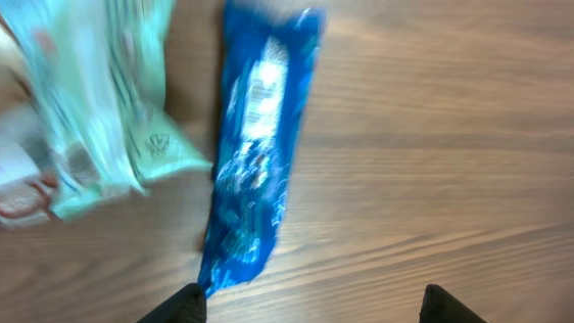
Turned a quarter turn counterclockwise, would the blue bar wrapper sit above the teal packet seen at (89, 40) in the picture?
yes
Suppose a robot drags the teal packet seen at (89, 40) a little to the right. Relative to the image, is that toward the centre or away from the centre?
toward the centre
